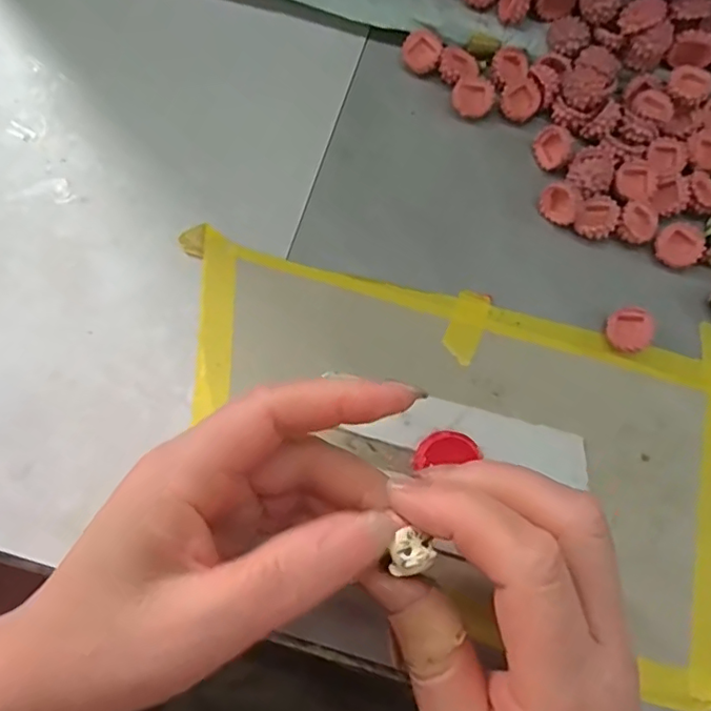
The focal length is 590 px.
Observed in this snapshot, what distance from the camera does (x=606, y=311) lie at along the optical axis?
10.36 inches

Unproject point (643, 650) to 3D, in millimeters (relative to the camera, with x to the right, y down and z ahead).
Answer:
(110, 113, 226)

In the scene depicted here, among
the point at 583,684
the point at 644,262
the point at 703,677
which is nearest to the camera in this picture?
the point at 583,684

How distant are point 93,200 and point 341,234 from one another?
4.58 inches

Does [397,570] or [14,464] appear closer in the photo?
[397,570]

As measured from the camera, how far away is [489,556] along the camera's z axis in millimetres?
158

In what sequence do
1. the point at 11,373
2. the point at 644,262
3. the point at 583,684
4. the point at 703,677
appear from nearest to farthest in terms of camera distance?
the point at 583,684
the point at 703,677
the point at 11,373
the point at 644,262

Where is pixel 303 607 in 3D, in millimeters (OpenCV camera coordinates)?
(-14, 69, 162)

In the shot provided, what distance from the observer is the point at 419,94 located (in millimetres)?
298

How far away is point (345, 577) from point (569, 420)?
132mm

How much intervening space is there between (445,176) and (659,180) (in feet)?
0.32

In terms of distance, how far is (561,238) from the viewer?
277 millimetres

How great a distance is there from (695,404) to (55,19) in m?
0.36

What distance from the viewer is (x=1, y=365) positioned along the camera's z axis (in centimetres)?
25.0

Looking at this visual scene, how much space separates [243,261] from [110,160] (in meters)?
0.09

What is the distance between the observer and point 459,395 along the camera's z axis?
252 millimetres

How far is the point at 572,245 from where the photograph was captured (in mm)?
276

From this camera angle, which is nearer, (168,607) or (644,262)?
(168,607)

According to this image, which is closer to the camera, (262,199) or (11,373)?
(11,373)

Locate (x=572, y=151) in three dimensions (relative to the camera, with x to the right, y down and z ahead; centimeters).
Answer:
(10.1, -9.5, 27.5)

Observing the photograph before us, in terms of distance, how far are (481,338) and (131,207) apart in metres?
0.17

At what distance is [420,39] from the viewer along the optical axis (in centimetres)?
29.6

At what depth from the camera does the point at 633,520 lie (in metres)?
0.24
